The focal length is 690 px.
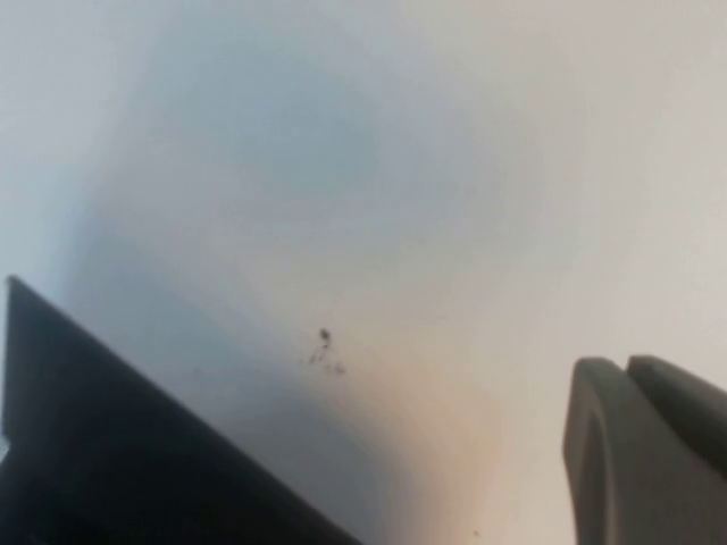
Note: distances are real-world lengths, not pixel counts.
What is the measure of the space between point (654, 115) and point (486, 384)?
100mm

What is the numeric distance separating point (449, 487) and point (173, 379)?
0.335 feet

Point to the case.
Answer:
(103, 455)

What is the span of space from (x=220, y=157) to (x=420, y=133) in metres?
0.071

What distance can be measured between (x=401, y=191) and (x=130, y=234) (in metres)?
0.099

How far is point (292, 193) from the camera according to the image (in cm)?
23.8

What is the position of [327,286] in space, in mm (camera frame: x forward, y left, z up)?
(235, 11, 0)

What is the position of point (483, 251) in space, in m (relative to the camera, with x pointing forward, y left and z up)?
(0.226, -0.040, 0.012)

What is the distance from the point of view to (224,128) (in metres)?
0.243

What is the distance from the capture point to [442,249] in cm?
22.9

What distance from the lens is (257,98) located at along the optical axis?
0.792 feet

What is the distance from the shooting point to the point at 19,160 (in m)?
0.256

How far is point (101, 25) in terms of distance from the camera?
0.828 ft

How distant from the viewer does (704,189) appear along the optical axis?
0.705ft

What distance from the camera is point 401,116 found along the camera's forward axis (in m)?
0.233
